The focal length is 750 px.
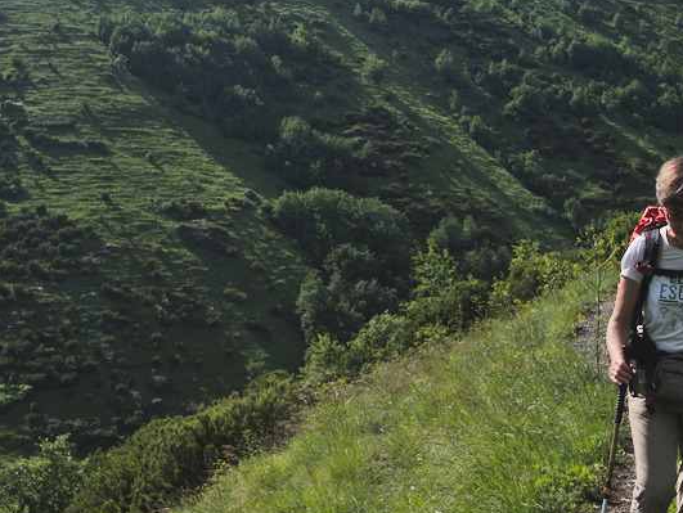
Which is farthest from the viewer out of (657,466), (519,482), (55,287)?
(55,287)

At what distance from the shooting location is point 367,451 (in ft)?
24.2

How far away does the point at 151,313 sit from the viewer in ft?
231

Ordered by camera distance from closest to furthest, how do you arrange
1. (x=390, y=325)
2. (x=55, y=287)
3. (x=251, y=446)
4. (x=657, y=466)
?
(x=657, y=466), (x=251, y=446), (x=390, y=325), (x=55, y=287)

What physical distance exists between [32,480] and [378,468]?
4539cm

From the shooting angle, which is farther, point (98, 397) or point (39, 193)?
point (39, 193)

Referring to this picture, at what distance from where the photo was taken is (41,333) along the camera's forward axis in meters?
67.8

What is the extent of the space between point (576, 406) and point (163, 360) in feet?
210

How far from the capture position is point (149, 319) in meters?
69.8

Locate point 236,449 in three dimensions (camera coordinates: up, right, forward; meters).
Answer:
(-2.78, -1.47, 11.39)

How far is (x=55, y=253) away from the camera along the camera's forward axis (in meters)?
75.3

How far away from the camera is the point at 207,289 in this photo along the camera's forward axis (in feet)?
241

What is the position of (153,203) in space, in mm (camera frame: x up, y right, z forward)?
(5651, -19283, 82573)

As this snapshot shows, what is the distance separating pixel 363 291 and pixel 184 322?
1653 cm

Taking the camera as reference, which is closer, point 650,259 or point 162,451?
point 650,259

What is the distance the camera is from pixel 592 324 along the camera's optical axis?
8837 millimetres

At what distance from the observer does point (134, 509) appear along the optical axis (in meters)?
10.9

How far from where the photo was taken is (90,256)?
7520 centimetres

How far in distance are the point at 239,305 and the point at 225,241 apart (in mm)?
9127

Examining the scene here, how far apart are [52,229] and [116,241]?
20.7ft

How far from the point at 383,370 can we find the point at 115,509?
177 inches

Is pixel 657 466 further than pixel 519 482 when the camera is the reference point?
No

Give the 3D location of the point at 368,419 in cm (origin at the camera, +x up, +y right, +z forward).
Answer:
(-182, 33, 858)
